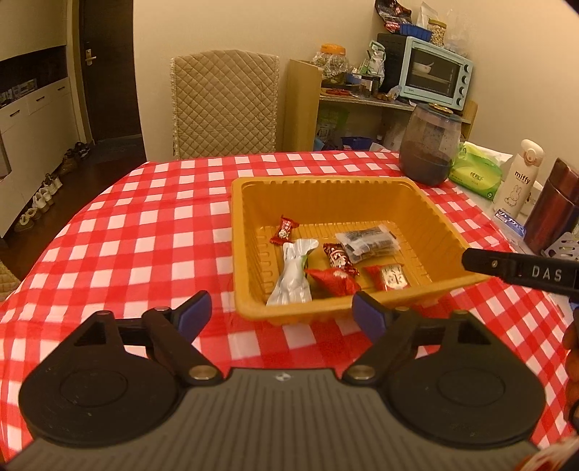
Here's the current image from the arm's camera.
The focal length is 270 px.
Question: Depth of the spot at x=471, y=115 from the viewer, in metres?
Answer: 1.046

Question: What depth would a depth sensor at the camera report for the spot at x=321, y=109, in metres?
Answer: 1.265

Question: Is the spot at x=127, y=145 more remote from the camera than the spot at x=432, y=300? Answer yes or no.
Answer: yes

Question: How far from the camera would you say the spot at x=61, y=266 is, in metres?
Answer: 0.276

